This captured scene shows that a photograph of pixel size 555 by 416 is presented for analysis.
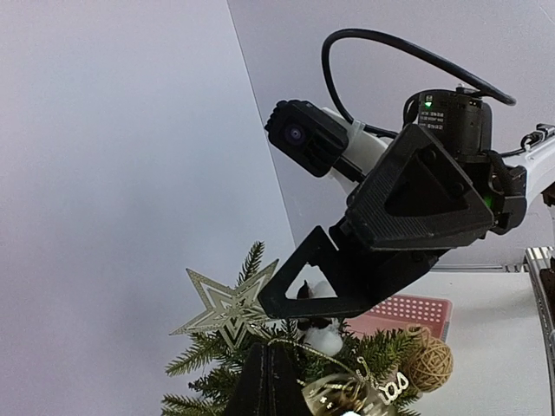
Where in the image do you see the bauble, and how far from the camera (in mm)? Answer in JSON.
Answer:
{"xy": [342, 398], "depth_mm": 194}

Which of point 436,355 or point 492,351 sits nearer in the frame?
point 436,355

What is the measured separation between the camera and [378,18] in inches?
22.11

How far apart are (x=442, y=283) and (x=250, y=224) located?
1.782 ft

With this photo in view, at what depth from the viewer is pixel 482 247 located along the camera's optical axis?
0.678m

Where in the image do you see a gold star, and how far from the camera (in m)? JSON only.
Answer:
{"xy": [221, 307], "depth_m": 0.192}

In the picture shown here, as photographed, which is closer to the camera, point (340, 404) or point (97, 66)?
point (340, 404)

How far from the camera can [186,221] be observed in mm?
588

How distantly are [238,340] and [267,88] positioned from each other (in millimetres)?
704

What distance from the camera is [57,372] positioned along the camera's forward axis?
32.4cm

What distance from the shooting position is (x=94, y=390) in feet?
1.220

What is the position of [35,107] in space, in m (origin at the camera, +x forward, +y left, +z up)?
(0.327, 0.345, 0.142)

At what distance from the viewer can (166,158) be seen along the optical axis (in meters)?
0.545

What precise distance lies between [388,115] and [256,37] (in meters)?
0.406

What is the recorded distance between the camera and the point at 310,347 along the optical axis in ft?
0.716

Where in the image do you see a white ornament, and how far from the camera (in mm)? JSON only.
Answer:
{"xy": [329, 336], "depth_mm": 223}

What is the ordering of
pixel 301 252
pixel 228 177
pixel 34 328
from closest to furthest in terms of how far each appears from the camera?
pixel 301 252, pixel 34 328, pixel 228 177

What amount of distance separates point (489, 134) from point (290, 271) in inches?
7.86

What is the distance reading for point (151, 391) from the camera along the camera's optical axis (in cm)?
46.9

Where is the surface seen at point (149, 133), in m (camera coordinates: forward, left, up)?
(0.512, 0.224, 0.131)
